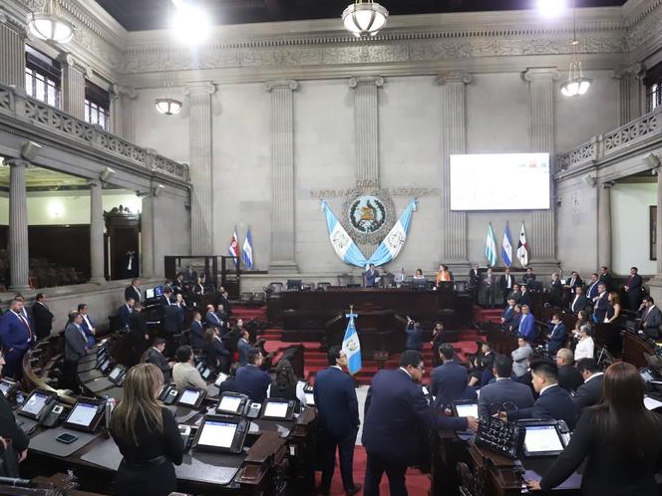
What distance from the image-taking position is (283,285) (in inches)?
677

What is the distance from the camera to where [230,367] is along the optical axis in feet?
28.7

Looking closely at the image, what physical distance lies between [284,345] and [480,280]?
7.05 meters

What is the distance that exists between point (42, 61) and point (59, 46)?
0.76 m

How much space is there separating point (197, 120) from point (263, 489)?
57.6 ft

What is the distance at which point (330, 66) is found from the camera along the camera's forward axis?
18.2m

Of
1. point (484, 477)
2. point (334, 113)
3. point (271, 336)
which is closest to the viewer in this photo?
point (484, 477)

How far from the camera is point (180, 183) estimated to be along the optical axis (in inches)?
702

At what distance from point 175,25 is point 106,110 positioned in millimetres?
4388

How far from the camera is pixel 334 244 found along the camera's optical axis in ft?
58.6

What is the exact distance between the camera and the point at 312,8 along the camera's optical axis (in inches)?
700

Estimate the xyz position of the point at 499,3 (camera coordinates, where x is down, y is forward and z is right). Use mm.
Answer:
(-9137, 17385, 6316)

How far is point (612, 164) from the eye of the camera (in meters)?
13.8

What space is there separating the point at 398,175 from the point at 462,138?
278 cm

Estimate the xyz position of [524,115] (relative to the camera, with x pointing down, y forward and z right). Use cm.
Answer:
(-510, 1771, 744)

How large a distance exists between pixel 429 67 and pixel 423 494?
1635cm

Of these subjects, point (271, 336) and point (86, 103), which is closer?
point (271, 336)

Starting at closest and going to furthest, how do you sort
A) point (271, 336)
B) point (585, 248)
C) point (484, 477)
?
point (484, 477)
point (271, 336)
point (585, 248)

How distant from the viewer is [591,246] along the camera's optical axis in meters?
15.2

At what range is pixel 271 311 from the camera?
13.3 metres

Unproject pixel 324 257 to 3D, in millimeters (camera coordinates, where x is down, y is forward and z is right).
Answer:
(388, 18138, -261)

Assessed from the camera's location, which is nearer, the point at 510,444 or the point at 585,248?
the point at 510,444

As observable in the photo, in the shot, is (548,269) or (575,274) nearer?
(575,274)
